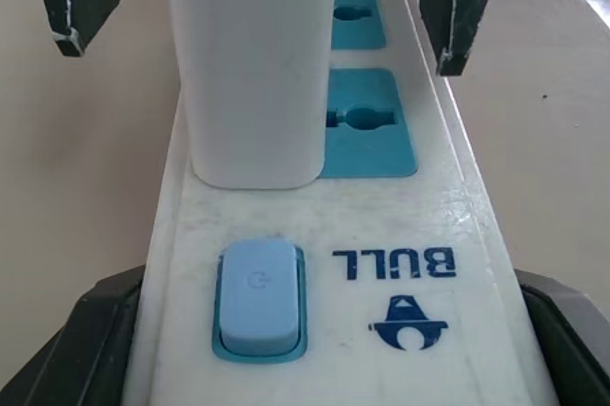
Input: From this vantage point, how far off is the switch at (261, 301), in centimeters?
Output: 7.4 centimeters
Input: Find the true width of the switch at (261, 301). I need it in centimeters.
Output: 1.1 centimeters
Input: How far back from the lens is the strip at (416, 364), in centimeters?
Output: 7.1 centimeters
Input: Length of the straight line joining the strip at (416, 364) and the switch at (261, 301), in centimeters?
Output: 2.2 centimeters
